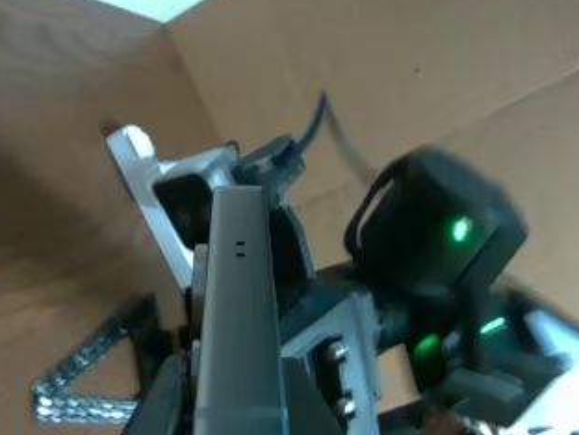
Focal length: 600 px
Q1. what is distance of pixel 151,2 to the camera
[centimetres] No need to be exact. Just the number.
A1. 97

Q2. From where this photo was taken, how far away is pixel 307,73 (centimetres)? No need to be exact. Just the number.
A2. 106

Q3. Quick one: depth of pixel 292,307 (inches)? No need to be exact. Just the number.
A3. 9

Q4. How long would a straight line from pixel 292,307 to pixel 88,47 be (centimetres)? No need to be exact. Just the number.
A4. 63

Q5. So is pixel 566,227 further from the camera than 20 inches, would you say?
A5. yep

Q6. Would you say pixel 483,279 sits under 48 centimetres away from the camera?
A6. yep

